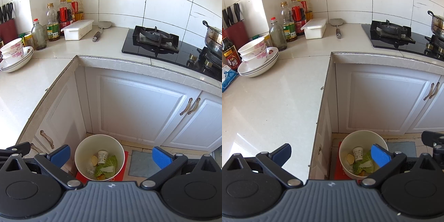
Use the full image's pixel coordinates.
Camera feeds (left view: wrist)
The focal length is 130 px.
Question: Is the separation between the yellow scrap at (94, 160) and the camera under 17 in?
Answer: no

Question: Is the gas hob at (158, 40) out past 10 in from the camera?
Answer: yes

Question: Find the distance between the spot at pixel (44, 140) and the spot at pixel (70, 25). In inches, please. Answer in a sentence.
Answer: It comes to 25 in.

Question: Give the depth of the paper cup at (102, 156) relative to the camera. In inches, please. Answer in a sentence.
Answer: I'd say 30 in.

Question: Need depth of the spot at pixel (202, 72) from the camera. In inches, please. Answer in a sentence.
Answer: It's about 18 in away.

Question: Which one is closer to the lens, the spot at pixel (27, 70) or the spot at pixel (177, 206), in this image? Answer in a sentence.
Answer: The spot at pixel (177, 206) is closer to the camera.

Question: The spot at pixel (112, 143) — depth (inches)? Answer in a sentence.
Answer: That's 26 in.

